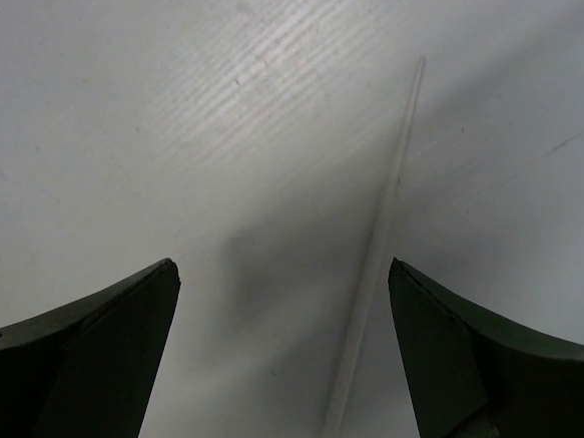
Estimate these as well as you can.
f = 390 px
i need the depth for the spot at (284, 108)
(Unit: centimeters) ~17 centimeters
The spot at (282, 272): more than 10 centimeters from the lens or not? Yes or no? yes
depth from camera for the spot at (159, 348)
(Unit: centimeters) ~13 centimeters
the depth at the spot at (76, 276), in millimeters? ~204 millimeters
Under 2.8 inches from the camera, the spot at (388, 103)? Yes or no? no
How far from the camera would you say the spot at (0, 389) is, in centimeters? ~6 centimeters
